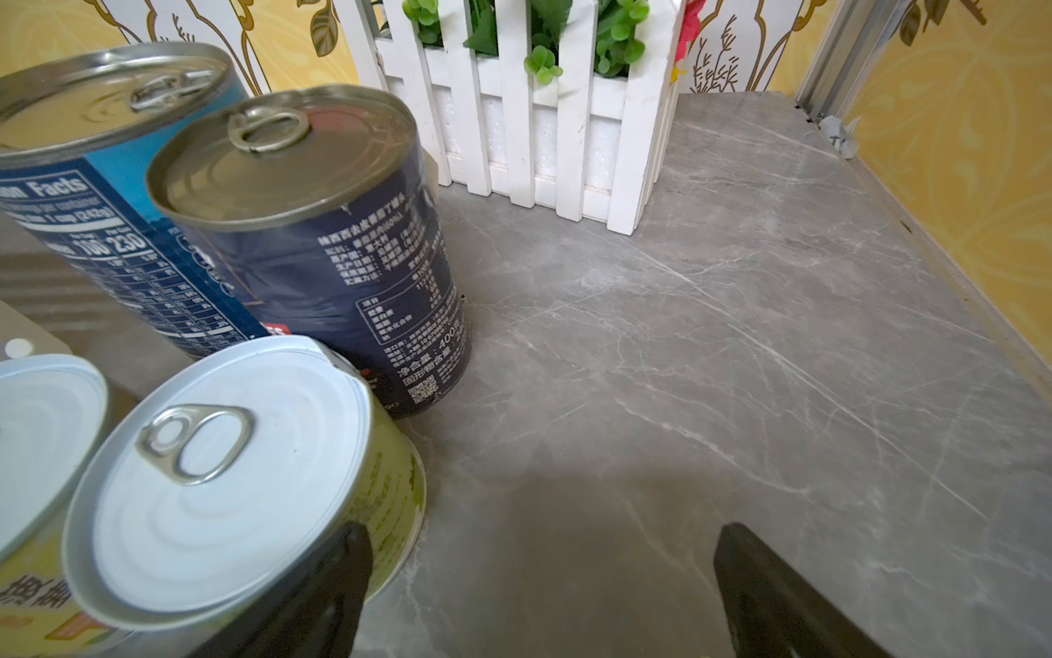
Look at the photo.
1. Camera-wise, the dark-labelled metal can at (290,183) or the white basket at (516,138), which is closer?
the dark-labelled metal can
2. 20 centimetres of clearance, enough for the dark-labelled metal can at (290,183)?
yep
